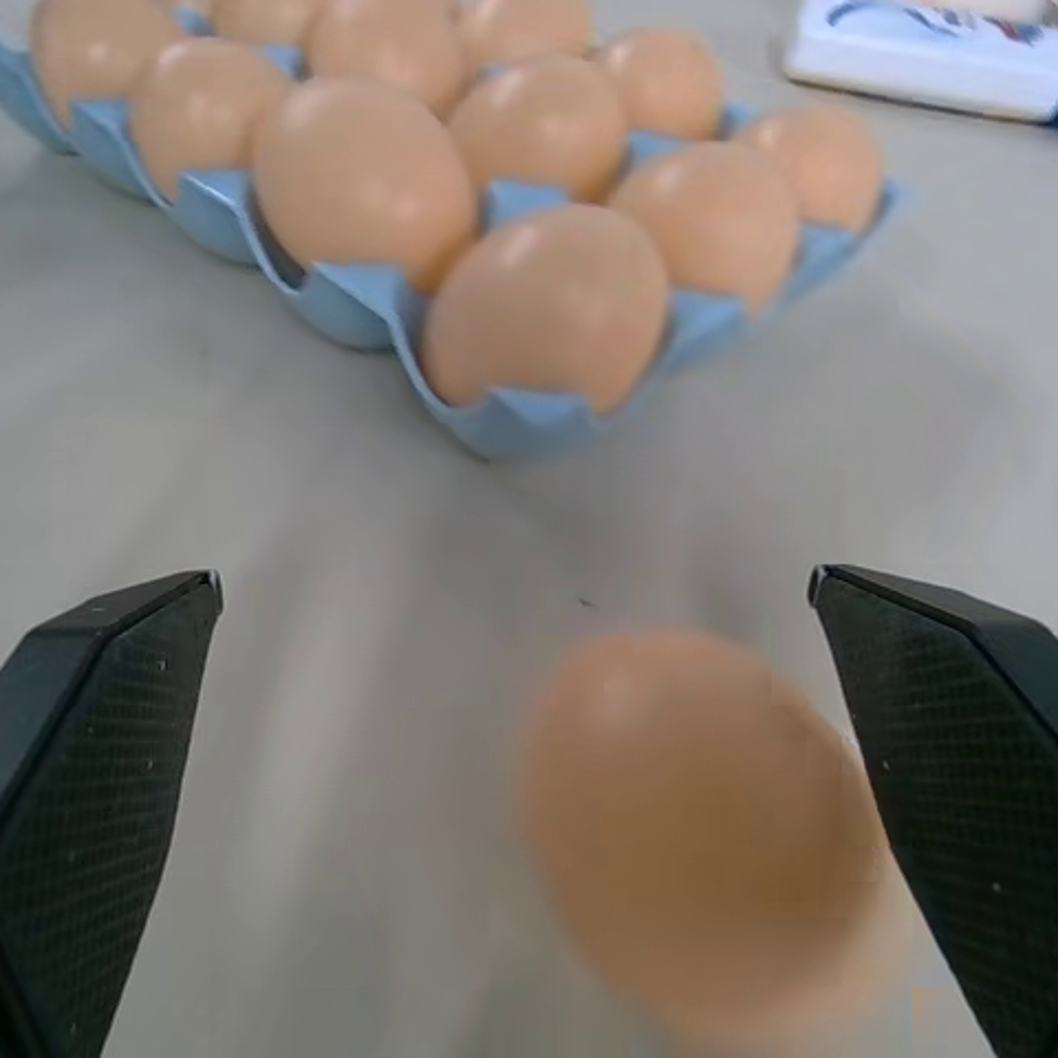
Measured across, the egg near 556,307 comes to 5 cm.
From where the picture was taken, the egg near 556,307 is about 16 cm away.
